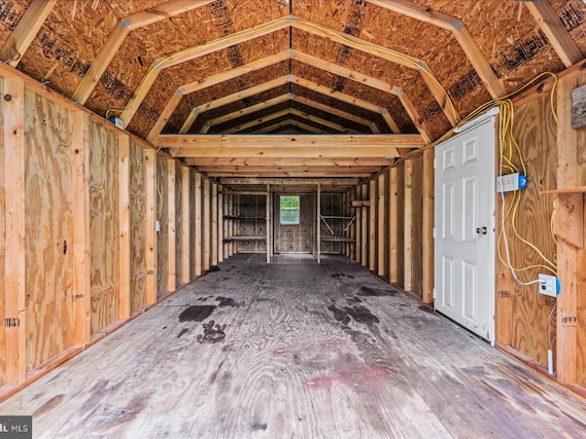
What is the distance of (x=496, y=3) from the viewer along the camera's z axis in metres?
2.00

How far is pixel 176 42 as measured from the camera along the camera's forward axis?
2.71 meters

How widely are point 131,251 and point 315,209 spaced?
23.7 feet

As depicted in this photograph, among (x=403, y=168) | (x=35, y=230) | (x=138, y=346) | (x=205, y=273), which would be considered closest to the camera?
(x=35, y=230)

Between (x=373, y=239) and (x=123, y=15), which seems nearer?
(x=123, y=15)

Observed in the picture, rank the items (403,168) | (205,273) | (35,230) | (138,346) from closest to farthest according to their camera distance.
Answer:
(35,230)
(138,346)
(403,168)
(205,273)

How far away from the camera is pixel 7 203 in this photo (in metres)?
1.83

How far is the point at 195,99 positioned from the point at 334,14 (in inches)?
81.8

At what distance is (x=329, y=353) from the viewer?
2376 millimetres

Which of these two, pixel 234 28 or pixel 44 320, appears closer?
pixel 44 320

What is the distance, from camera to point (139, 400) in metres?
1.75

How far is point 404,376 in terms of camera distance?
2037mm

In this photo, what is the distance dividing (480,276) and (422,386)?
1.31 meters

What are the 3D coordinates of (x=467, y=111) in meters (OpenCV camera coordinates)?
(1.70, -1.06, 2.88)

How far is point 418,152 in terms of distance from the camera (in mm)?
4023

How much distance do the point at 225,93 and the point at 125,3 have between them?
5.78 ft

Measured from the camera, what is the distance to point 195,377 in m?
2.00

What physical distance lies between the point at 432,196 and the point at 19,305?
4.12m

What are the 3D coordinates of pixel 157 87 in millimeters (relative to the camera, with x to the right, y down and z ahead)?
(-1465, -1422, 3149)

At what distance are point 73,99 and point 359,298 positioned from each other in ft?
12.6

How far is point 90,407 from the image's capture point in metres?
1.69

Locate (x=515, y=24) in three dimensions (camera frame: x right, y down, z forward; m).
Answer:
(1.50, -1.32, 2.00)

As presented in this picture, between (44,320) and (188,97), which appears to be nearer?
(44,320)
